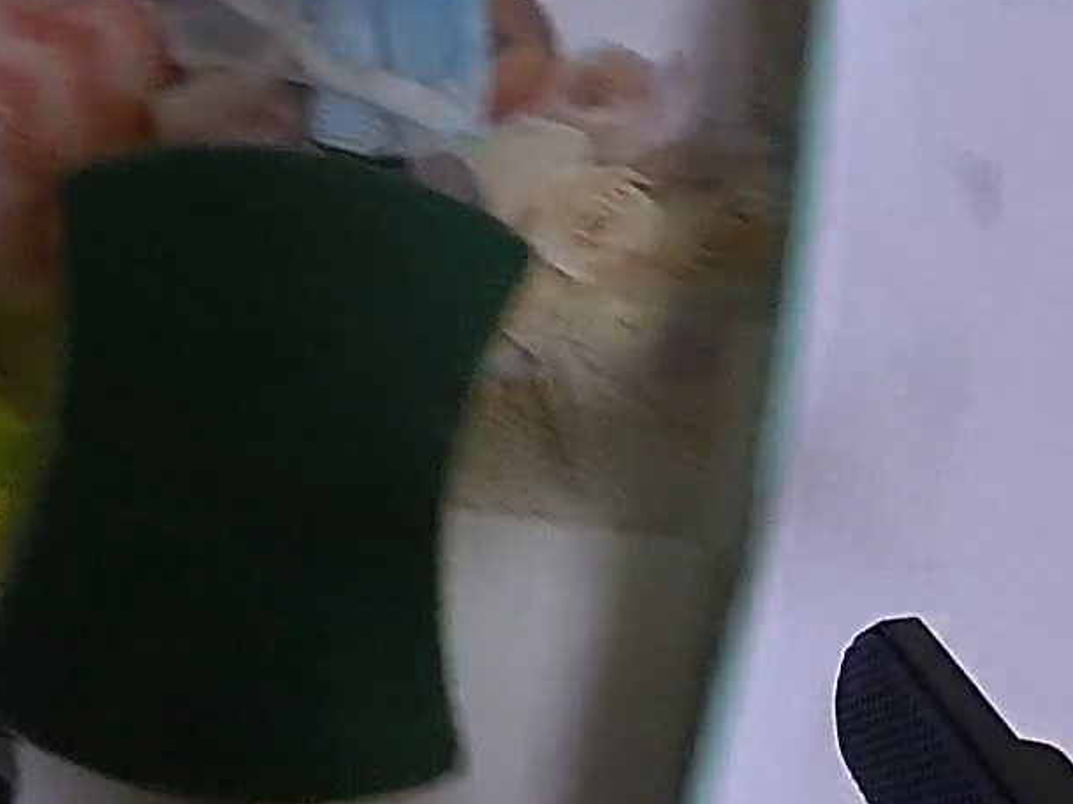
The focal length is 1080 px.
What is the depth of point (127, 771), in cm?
14.1
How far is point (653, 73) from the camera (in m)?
0.203
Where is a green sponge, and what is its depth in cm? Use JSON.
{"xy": [217, 614], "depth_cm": 14.7}
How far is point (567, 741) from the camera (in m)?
0.166
